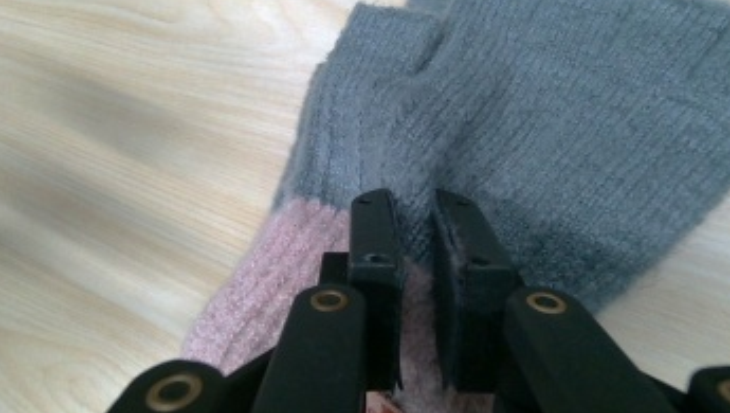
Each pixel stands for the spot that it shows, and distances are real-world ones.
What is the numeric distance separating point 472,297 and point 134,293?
0.530 feet

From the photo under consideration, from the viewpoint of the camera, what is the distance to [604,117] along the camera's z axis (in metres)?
0.120

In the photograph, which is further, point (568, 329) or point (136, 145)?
point (136, 145)

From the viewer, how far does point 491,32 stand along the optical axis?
0.139m

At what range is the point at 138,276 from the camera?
0.621ft

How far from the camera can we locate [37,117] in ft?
0.730

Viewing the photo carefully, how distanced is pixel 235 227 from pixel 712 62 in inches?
6.37

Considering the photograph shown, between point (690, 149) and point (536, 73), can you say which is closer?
point (690, 149)

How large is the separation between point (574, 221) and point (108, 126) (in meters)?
0.200

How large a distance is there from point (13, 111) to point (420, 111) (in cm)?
21.7

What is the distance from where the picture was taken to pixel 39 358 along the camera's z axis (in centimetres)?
19.2

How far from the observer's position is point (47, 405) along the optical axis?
0.612 ft

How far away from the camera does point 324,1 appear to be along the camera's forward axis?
0.640 feet

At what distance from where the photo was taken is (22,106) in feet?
0.743

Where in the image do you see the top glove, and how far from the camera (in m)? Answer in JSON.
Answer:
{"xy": [551, 119], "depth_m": 0.125}

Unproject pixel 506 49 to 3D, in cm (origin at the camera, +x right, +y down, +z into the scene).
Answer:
(4.2, -4.7, 13.5)

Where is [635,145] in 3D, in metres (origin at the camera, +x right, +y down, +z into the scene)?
(0.067, -0.015, 0.114)
